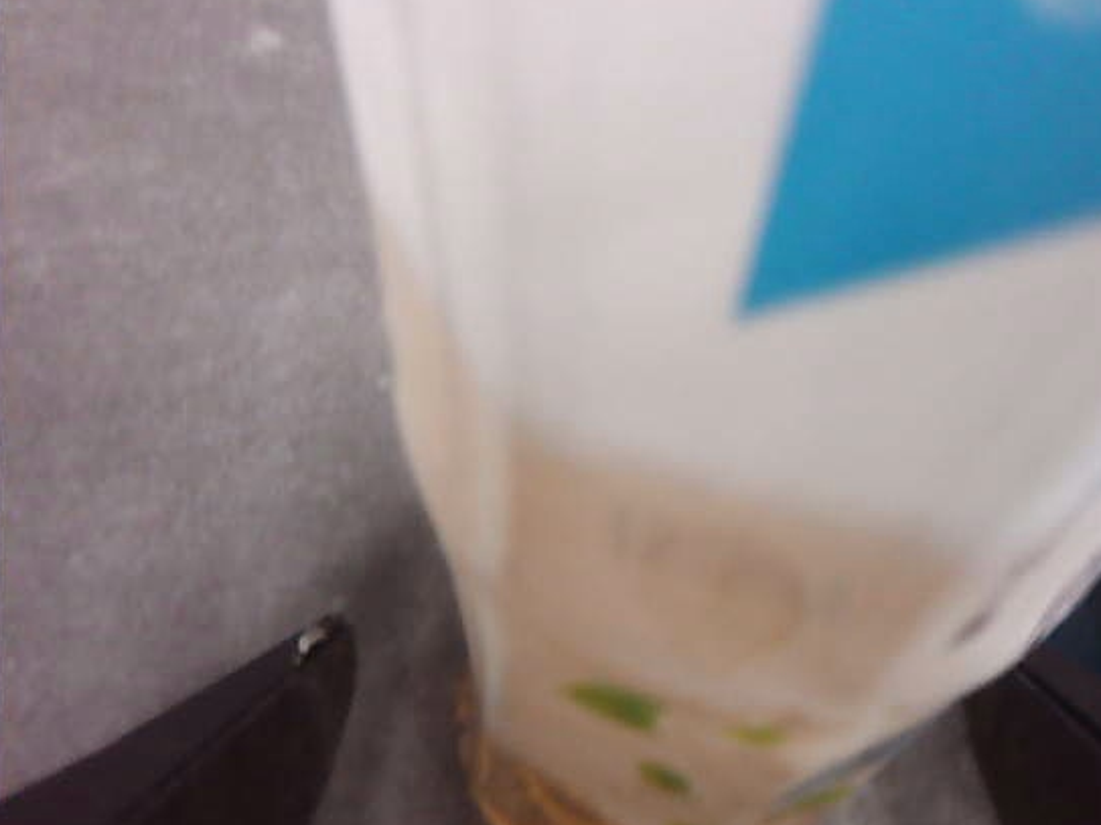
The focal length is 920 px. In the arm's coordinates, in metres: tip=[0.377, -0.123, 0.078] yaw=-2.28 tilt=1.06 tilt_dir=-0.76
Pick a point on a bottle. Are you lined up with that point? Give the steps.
Bottle: pixel (662, 333)
Where the gripper would land if it went straight down: (639, 775)
Gap right in the image ≈ -0.006 m (measured in the arm's xy plane; from this camera angle, the point appears right of the landing spot)
Gap up in the image ≈ -0.020 m (measured in the arm's xy plane; from this camera angle, the point appears above the landing spot)
Image right, in the arm's axes = (cos(yaw), sin(yaw)) = (cos(-2.28), sin(-2.28)) = (-0.651, -0.759)
Image up, in the arm's axes = (-sin(yaw), cos(yaw)) = (0.759, -0.651)
Move = gap right · image right + gap up · image up = -0.006 · (-0.651, -0.759) + (-0.020) · (0.759, -0.651) = (-0.011, 0.018) m
Target = tip + move = (0.377, -0.123) + (-0.011, 0.018) = (0.366, -0.105) m
Length of the move = √((-0.011)² + 0.018²) = 0.021 m
Lined up (within 0.02 m)? 0.021 ≥ 0.02, so no
